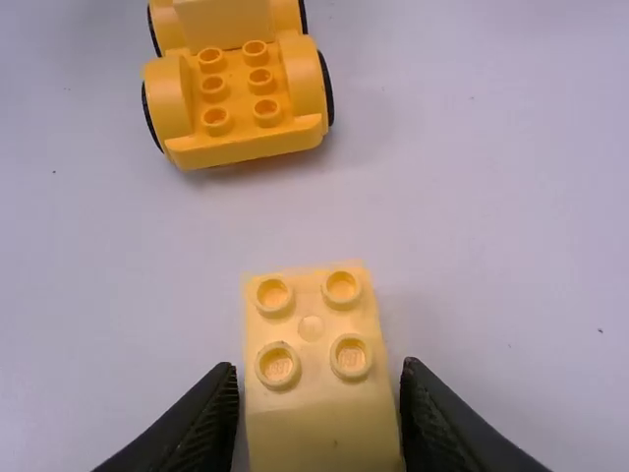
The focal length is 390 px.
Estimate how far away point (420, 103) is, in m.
0.15
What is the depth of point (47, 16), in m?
0.20
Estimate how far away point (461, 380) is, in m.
0.10
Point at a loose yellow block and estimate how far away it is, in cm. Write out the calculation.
Pixel: (314, 394)
Endpoints: (244, 381), (387, 366)
Size in pixels = √((387 - 244)² + (381 - 366)²) = 144 px
Real size ≈ 3.1 cm
Distance from the camera = focal length · real size / size in pixels = 390 · 3.1 / 144 = 8.4 cm
